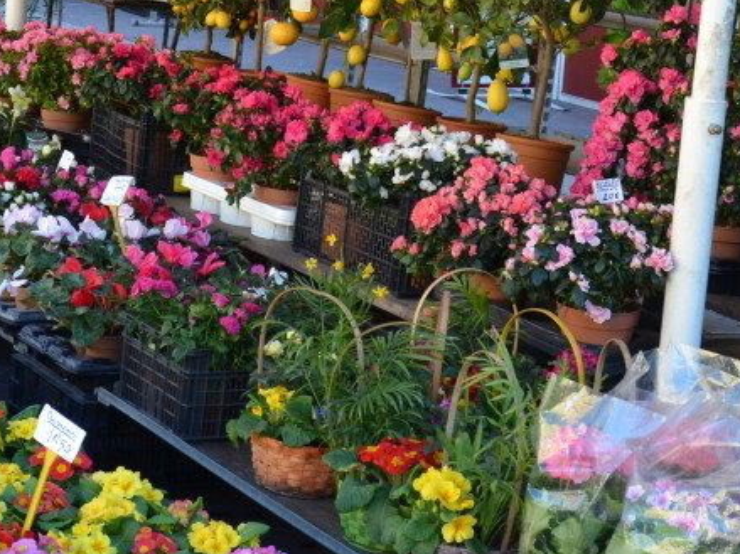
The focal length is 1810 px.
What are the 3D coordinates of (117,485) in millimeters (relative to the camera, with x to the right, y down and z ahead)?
(-479, 396, 3443)

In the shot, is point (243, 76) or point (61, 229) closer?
point (61, 229)

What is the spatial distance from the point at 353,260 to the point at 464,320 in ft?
3.67

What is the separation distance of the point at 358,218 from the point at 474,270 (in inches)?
40.9

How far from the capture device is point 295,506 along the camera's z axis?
12.2 feet

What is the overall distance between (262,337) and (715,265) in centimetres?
146

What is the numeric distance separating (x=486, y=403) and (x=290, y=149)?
192 centimetres

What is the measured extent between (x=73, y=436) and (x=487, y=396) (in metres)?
0.92

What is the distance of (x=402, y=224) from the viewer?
16.0ft

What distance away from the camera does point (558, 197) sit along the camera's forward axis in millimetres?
4664

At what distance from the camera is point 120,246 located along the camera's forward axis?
4.78 m

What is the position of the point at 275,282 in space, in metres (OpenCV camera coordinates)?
(-0.23, 0.01, 4.46)

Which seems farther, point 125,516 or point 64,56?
point 64,56

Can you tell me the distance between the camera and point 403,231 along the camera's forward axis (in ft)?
15.9

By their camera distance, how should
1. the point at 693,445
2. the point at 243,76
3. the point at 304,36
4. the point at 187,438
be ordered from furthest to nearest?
1. the point at 304,36
2. the point at 243,76
3. the point at 187,438
4. the point at 693,445

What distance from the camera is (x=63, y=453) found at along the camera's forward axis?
3053 millimetres

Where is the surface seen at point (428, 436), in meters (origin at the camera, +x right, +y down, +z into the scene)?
(0.12, 0.33, 3.71)

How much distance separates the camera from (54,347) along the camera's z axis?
4.61m

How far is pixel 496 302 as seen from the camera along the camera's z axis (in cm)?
465

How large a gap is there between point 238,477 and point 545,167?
73.9 inches

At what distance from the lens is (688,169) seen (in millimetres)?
3922

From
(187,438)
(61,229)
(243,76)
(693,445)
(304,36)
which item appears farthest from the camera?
(304,36)

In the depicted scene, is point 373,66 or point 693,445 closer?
point 693,445
